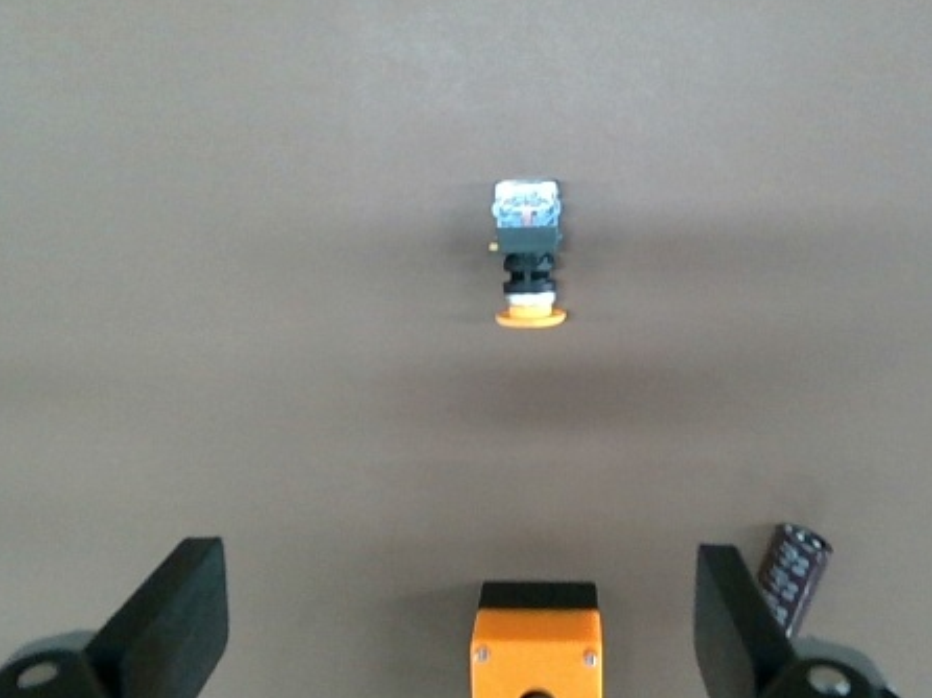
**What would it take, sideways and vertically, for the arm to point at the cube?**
0.020 m right, then 0.193 m down

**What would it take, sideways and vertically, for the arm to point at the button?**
0.018 m right, then 0.036 m up

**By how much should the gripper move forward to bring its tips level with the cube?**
0.254 m

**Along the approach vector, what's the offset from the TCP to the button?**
0.279 m

